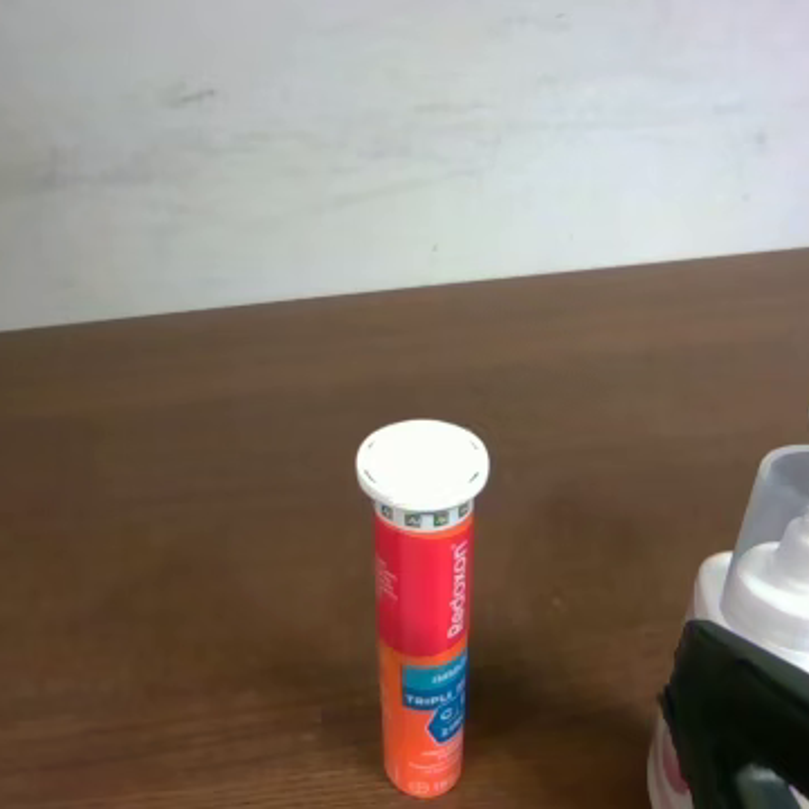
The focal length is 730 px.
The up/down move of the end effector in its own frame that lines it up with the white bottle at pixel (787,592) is 2.1in down.
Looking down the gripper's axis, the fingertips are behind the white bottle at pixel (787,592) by 3.0in.
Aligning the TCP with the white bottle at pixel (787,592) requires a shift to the right.
